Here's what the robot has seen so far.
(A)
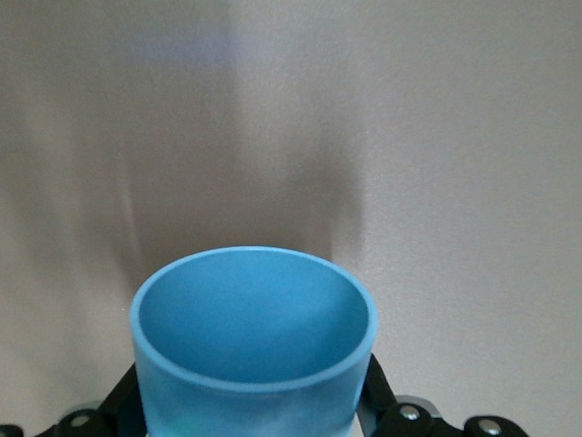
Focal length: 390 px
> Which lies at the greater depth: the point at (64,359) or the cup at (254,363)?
point at (64,359)
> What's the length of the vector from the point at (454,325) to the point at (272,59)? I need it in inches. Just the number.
6.2
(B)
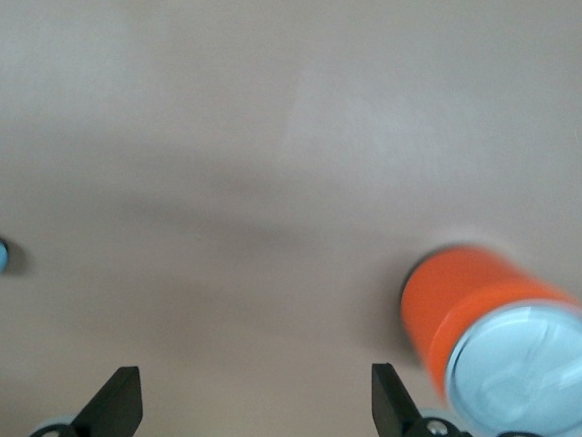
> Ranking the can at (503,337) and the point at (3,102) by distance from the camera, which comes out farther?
point at (3,102)
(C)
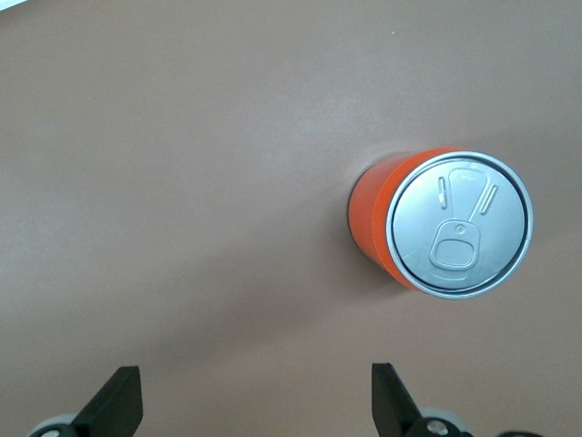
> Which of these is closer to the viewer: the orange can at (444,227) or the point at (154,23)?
orange can at (444,227)
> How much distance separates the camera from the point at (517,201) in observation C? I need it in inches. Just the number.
17.2
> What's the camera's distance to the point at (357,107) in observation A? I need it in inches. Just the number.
6.8
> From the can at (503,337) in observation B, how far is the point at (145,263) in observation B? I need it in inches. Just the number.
20.0
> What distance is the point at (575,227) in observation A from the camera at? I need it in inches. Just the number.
7.7
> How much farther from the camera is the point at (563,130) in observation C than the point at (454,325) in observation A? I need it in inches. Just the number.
16.5
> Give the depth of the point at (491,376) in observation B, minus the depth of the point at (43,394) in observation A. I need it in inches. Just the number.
8.2
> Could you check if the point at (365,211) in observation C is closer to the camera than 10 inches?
no
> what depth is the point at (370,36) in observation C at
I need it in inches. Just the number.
23.8
